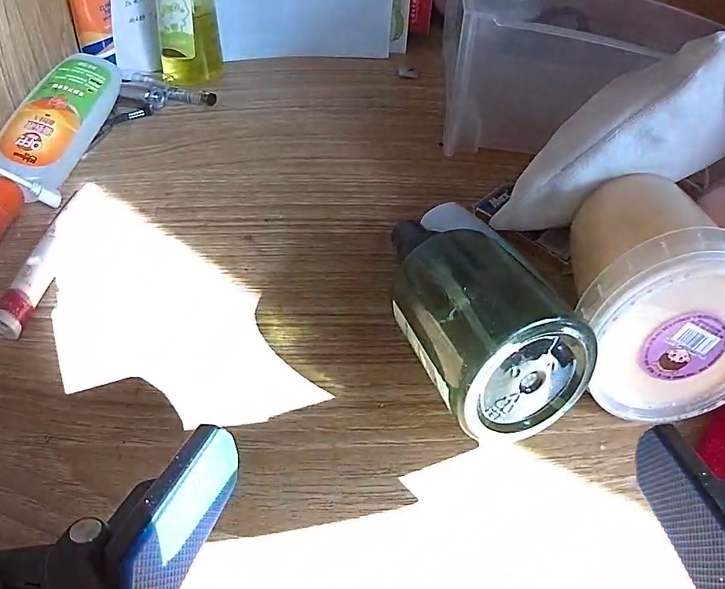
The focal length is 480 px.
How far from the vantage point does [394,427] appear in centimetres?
14.1

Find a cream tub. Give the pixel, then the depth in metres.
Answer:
(679, 319), 0.108 metres

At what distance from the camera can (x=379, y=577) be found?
11.2cm

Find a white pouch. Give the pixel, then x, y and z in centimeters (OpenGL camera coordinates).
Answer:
(640, 130), at (8.9, 5.4, -13.2)

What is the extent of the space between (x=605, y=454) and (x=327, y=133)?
20.3 cm

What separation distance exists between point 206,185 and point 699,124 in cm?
20.9

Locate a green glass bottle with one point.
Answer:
(491, 327)

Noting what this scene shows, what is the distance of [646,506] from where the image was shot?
118 mm

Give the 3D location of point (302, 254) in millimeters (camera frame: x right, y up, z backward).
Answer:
(-24, 16, -189)

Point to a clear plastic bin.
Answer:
[601,60]

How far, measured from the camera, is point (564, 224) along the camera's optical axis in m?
0.169

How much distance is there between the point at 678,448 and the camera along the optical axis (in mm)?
81

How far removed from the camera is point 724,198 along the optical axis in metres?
0.138

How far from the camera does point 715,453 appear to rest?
120mm

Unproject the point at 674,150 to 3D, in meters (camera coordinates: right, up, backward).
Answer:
(0.104, 0.050, -0.133)

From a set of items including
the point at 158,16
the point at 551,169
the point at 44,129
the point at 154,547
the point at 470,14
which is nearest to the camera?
the point at 154,547

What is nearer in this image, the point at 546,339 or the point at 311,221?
the point at 546,339

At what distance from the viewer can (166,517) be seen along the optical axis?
7.7 cm

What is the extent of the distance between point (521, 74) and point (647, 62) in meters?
0.062

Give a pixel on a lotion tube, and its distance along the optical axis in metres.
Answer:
(51, 115), 0.218 metres

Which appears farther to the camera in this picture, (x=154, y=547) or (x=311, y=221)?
(x=311, y=221)

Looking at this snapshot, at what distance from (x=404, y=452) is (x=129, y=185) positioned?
188 mm
